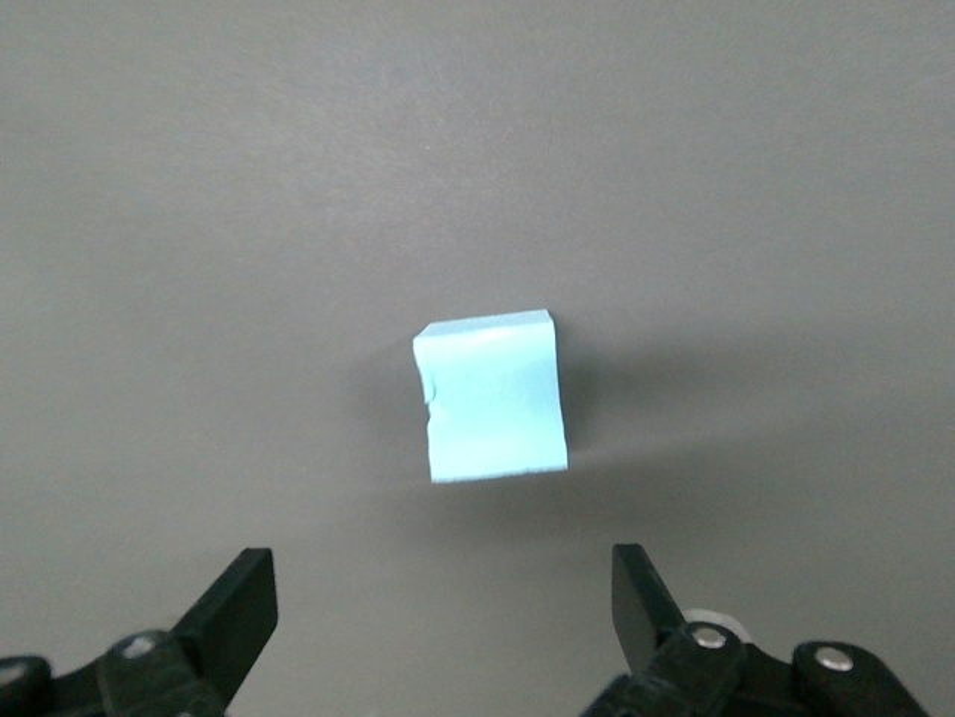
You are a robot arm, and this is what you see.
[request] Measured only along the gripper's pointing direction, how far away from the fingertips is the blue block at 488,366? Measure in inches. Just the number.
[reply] 2.8
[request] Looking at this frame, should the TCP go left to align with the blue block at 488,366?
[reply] No
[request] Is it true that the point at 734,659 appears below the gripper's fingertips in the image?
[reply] Yes
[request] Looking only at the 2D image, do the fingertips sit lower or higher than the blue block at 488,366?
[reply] Lower
